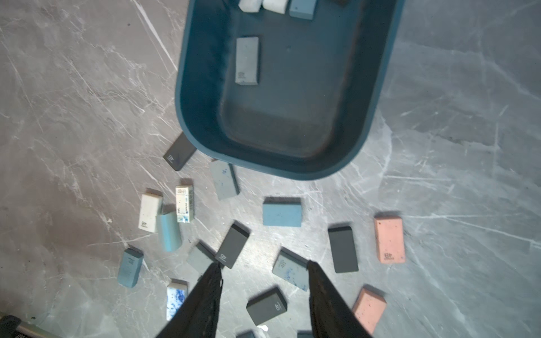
The span of the black eraser at pixel (x=266, y=306) along its longest direction is 4.9 cm.
The physical width of the grey eraser at pixel (x=247, y=59) comes out to 2.5 cm.
